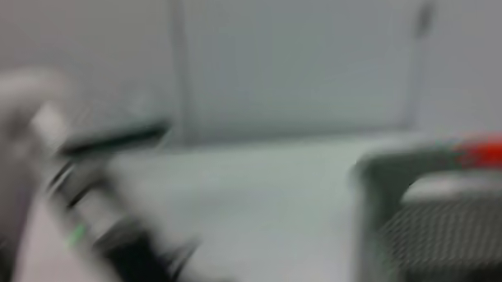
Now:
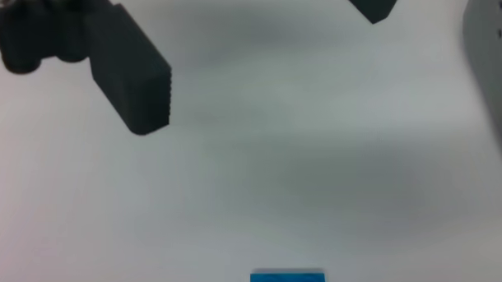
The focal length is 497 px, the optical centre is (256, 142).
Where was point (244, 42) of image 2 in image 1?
out of view
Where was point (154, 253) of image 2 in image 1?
out of view
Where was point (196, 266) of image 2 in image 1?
out of view
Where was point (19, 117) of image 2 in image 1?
out of view
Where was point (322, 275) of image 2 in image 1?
out of view
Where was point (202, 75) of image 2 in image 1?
out of view
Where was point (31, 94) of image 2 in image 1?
out of view
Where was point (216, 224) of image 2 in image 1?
out of view
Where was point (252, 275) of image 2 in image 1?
out of view
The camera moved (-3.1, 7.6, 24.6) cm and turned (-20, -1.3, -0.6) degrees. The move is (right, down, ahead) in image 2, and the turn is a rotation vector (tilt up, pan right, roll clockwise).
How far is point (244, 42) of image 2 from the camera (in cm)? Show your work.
Match in image 1: out of view, so can't triangulate
Depth ≈ 30.7 cm
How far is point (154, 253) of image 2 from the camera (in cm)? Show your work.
Match in image 1: out of view, so can't triangulate
Depth ≈ 22.2 cm
